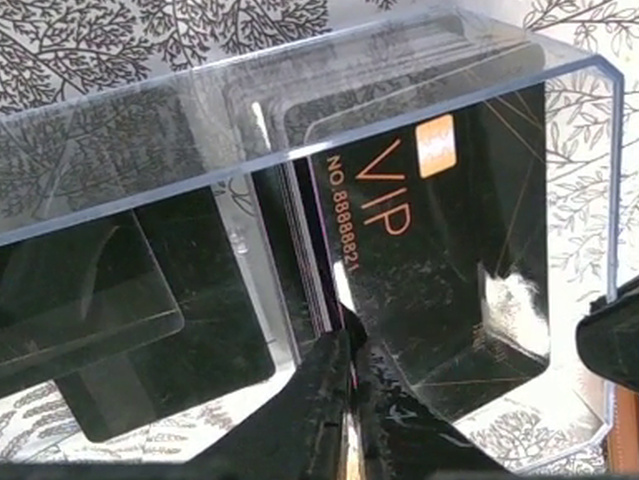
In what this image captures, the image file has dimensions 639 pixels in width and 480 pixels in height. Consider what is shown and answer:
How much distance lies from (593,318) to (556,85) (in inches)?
2.99

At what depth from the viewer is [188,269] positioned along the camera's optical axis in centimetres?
17.3

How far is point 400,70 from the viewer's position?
149 mm

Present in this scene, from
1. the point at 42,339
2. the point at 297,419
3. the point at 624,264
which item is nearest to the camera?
the point at 297,419

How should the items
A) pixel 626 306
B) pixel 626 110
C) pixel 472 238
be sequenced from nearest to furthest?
pixel 626 306, pixel 472 238, pixel 626 110

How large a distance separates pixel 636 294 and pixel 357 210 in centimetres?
5.6

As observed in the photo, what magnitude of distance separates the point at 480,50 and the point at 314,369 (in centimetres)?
8.1

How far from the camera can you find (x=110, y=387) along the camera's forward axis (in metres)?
0.19

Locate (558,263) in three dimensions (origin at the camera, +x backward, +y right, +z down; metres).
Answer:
(-0.219, 0.075, 0.007)

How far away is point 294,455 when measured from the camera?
0.268 ft

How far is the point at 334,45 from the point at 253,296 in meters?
0.06

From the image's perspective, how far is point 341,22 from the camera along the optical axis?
6.60 inches

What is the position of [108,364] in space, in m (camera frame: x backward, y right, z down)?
(-0.185, -0.053, 0.032)

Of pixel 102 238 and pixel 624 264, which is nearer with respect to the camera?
pixel 102 238

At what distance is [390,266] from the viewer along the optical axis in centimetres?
15.3

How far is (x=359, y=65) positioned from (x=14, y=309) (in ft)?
0.32

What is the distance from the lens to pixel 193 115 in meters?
0.15

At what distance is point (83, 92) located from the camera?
16.0 centimetres

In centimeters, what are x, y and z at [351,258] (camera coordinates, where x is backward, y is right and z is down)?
(-15.0, 0.7, 0.4)

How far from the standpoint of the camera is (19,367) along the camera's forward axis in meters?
0.18

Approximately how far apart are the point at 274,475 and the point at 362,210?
77 millimetres

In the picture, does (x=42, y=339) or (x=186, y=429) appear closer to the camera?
(x=42, y=339)

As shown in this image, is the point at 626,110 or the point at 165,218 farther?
the point at 626,110
